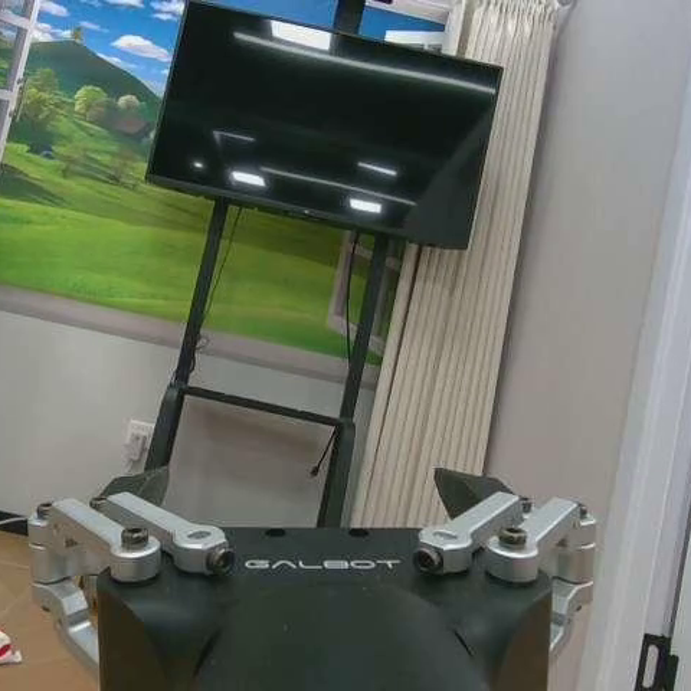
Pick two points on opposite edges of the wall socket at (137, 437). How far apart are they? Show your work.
Actual span ≈ 13.3 cm
Endpoints: (132, 464), (141, 422)
Span in the image = √((141 - 132)² + (464 - 422)²) = 43 px
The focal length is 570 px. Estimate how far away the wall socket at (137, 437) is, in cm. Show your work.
Depth = focal length · actual span / span in the image = 570 · 13.3 / 43 = 176.3 cm
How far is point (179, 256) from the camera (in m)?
1.821
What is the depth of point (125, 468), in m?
1.778
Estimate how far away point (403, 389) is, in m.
1.697
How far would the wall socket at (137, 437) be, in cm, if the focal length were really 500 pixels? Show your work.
Depth = focal length · actual span / span in the image = 500 · 13.3 / 43 = 154.7 cm
